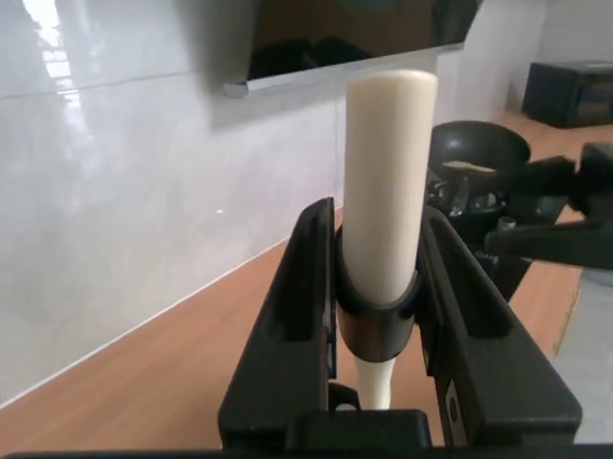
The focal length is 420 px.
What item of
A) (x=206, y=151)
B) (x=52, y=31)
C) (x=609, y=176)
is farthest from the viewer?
(x=206, y=151)

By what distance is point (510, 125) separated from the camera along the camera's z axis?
1.482m

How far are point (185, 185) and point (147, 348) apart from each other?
27.2 centimetres

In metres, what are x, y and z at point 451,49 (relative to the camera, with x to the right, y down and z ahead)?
(0.370, -0.463, 1.044)

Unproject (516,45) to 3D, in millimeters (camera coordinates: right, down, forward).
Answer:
(786, -693, 1507)

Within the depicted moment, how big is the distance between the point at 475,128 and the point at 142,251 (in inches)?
34.16

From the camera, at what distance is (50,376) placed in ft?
2.097

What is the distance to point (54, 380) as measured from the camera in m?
0.624

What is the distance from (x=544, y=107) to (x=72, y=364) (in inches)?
65.43

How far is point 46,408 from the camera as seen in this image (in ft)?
1.904

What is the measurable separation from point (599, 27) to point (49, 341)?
2.049 meters

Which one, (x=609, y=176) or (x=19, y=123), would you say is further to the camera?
(x=19, y=123)

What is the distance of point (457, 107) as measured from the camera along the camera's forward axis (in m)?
1.278

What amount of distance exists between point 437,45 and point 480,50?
41.4 cm

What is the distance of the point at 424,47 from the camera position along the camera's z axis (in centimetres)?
93.4

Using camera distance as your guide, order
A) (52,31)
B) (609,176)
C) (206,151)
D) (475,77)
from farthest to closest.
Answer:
(475,77) → (206,151) → (52,31) → (609,176)

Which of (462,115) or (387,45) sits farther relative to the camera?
(462,115)

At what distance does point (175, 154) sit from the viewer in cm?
69.5

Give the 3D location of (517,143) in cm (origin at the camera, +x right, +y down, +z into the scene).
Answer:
(52.2, -21.4, 99.4)

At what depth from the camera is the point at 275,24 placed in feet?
1.942

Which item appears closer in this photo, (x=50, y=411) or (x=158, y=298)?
(x=50, y=411)

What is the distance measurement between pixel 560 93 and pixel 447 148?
2.371 ft

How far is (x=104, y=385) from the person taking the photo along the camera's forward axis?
611mm
